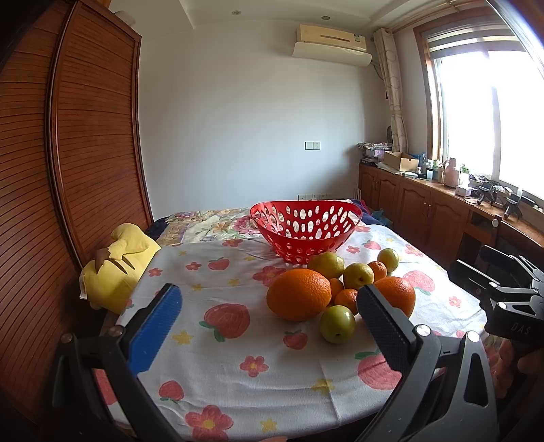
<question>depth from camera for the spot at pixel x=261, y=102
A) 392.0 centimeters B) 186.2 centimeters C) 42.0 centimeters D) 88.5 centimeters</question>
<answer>B</answer>
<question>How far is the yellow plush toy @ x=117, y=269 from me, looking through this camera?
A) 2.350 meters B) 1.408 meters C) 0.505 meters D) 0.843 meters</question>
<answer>C</answer>
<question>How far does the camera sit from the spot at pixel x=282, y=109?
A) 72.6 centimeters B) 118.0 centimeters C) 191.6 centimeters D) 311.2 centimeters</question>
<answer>C</answer>
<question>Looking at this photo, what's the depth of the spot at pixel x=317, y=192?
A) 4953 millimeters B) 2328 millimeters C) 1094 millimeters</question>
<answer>B</answer>
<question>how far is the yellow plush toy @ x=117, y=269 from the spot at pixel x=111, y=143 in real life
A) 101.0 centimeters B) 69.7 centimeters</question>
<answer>B</answer>
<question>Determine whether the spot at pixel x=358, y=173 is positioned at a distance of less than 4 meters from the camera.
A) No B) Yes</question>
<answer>B</answer>
